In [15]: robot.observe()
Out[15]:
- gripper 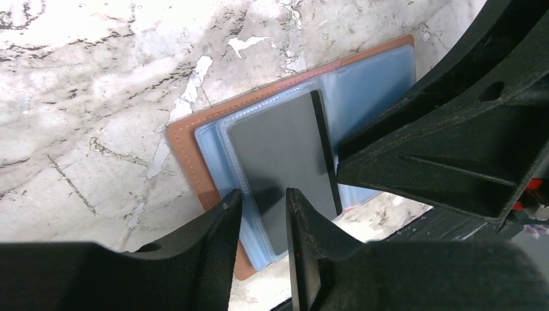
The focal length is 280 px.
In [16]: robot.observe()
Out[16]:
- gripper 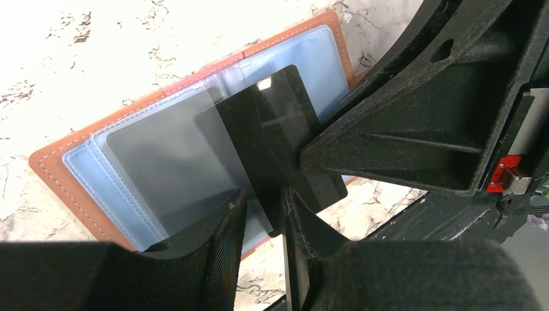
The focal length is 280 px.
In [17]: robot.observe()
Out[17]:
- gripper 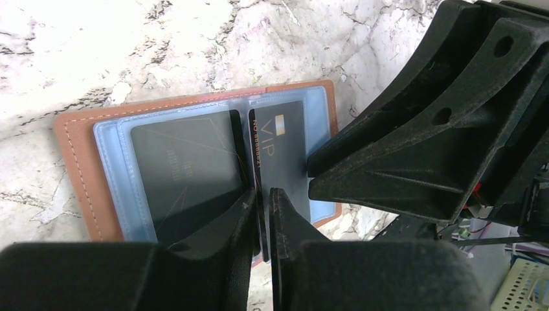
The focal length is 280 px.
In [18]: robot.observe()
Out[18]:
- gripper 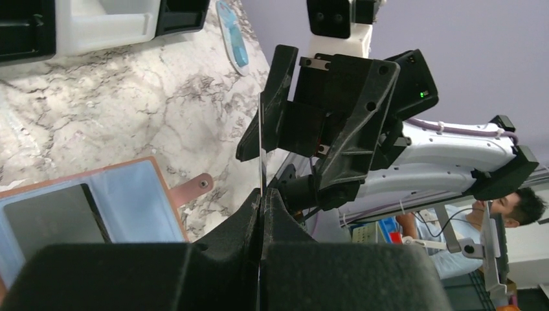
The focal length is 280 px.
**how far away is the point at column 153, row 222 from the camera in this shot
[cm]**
Maybe 26.5 centimeters.

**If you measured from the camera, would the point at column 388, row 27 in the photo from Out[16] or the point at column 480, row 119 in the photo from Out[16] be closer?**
The point at column 480, row 119 in the photo from Out[16], by the look of it.

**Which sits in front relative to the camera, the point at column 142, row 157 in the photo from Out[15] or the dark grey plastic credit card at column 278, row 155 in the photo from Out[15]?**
That would be the point at column 142, row 157 in the photo from Out[15].

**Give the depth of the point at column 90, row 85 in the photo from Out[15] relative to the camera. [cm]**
It's about 11.2 centimeters away.

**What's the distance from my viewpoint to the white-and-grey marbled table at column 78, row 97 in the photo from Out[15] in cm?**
11.2 centimeters, roughly.

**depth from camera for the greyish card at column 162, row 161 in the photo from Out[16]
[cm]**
12.9 centimeters or so.

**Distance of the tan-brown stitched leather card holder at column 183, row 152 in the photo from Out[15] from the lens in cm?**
Roughly 13.6 centimeters from the viewpoint.

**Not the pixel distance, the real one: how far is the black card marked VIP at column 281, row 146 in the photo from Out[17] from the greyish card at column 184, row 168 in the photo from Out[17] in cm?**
I get 5.9 centimeters.

